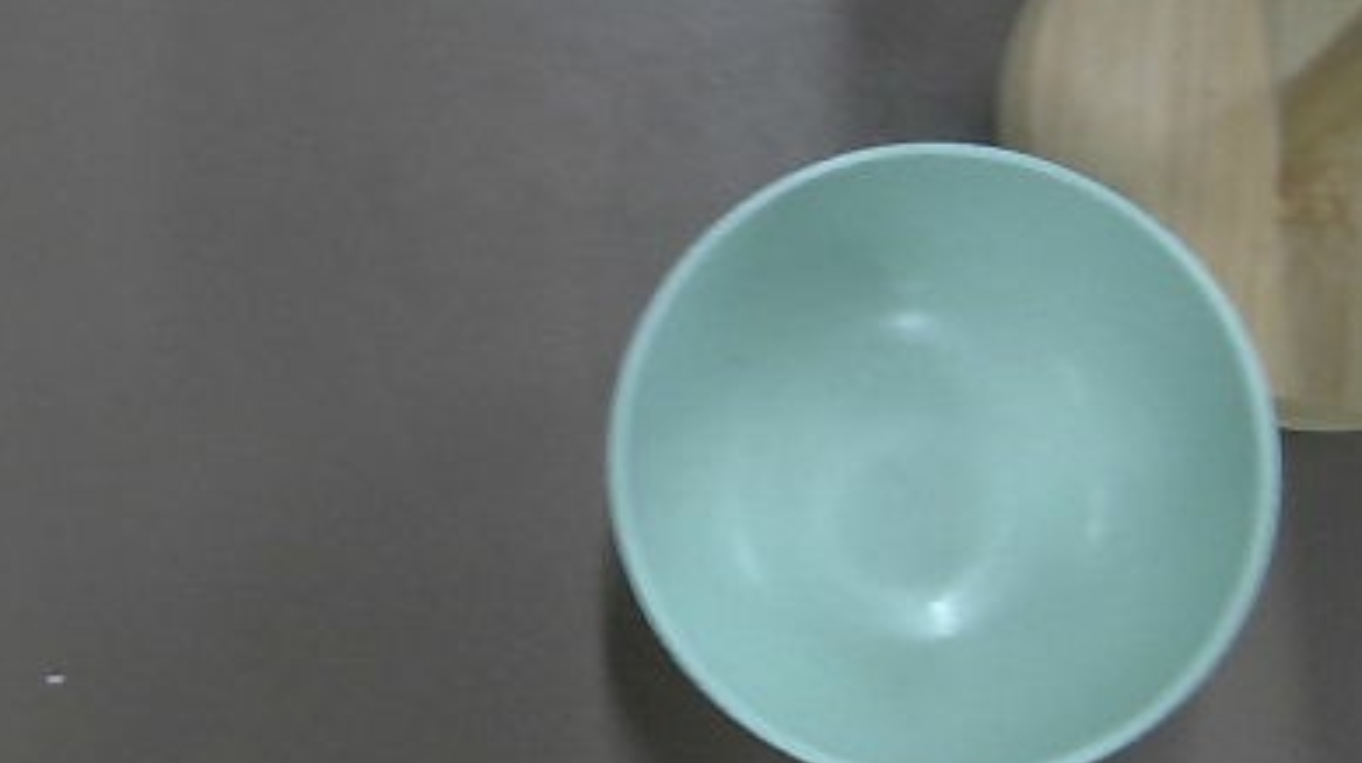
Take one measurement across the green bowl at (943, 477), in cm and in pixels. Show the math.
True size ≈ 13.5 cm
Edges: (610, 467), (1276, 467)
Size in the image = 1276 - 610 = 666 px
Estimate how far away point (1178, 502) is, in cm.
34.6
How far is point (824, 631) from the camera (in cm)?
36.4
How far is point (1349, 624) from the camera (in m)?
0.38
